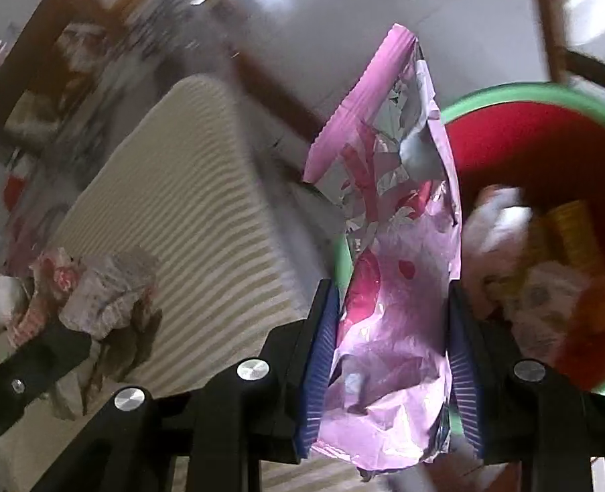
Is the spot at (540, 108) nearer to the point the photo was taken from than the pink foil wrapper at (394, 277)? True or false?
False
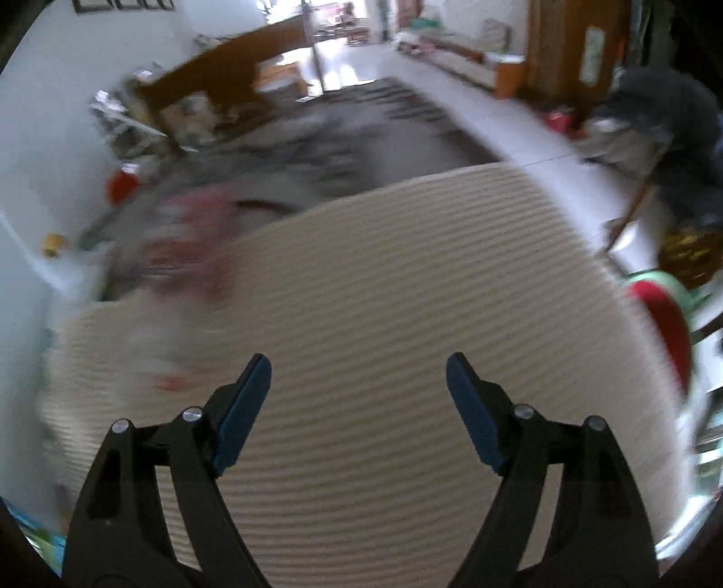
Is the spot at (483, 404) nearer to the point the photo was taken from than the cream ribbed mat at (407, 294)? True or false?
True
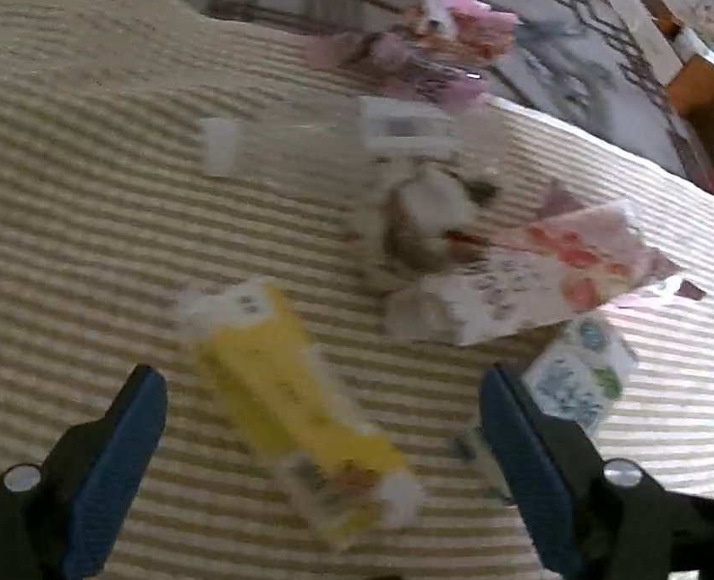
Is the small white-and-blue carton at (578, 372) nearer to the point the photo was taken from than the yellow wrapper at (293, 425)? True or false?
False
